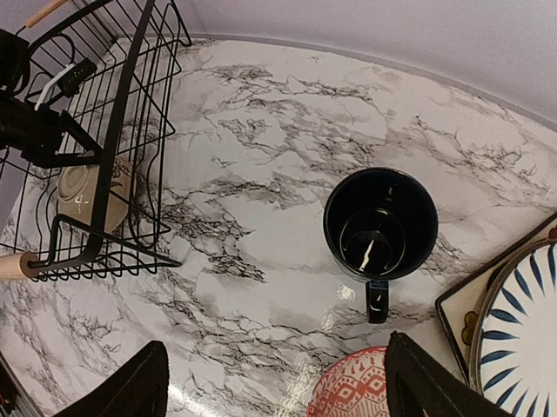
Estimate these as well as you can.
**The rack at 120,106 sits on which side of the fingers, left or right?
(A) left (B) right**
(A) left

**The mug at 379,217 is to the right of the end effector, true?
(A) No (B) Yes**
(B) Yes

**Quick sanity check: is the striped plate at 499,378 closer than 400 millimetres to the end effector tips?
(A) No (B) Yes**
(B) Yes

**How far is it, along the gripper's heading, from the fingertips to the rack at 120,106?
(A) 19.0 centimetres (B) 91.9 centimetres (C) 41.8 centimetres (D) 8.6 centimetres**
(A) 19.0 centimetres

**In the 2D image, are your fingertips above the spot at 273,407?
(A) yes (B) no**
(A) yes

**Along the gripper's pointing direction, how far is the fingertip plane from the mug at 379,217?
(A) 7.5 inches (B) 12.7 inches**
(A) 7.5 inches

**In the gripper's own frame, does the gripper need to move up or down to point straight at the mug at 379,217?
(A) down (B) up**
(A) down

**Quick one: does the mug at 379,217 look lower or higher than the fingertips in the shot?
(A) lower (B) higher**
(B) higher

